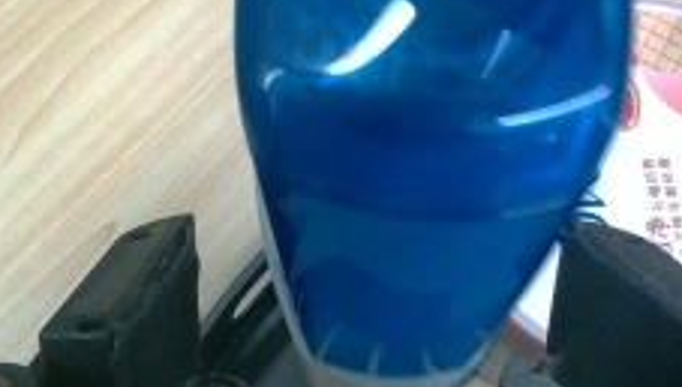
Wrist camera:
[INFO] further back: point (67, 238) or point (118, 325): Point (67, 238)
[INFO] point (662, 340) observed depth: 7.8 cm
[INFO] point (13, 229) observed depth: 21.7 cm
